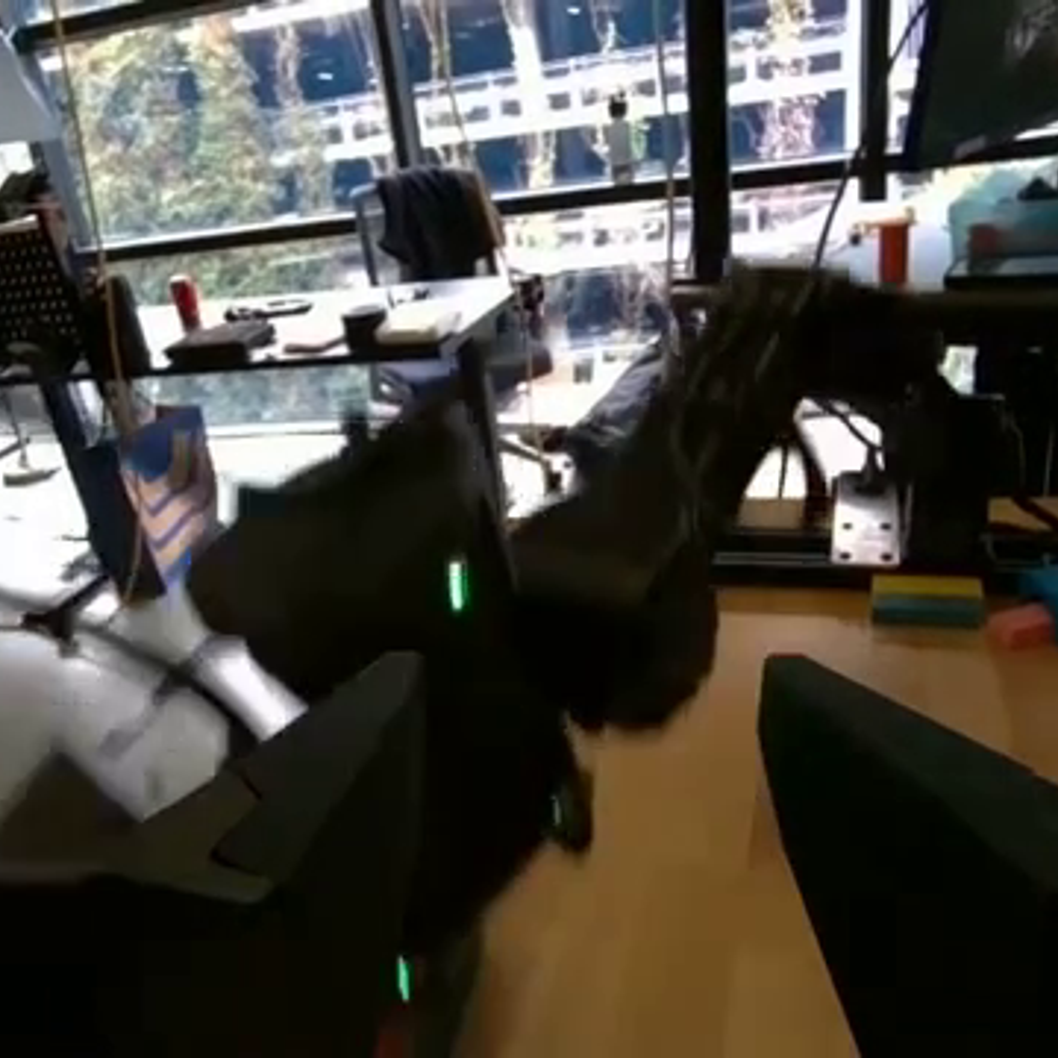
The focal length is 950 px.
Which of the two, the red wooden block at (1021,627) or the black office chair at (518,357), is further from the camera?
black office chair

